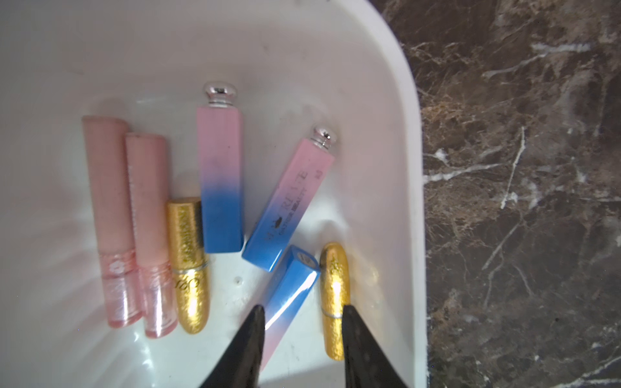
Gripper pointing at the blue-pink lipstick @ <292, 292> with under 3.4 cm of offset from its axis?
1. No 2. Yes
2

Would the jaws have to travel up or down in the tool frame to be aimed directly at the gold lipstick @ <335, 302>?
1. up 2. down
2

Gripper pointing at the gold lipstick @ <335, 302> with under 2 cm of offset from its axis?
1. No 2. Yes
1

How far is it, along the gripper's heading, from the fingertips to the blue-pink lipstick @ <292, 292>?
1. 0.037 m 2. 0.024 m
2

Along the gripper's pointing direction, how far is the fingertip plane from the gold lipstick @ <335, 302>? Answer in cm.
2.7 cm

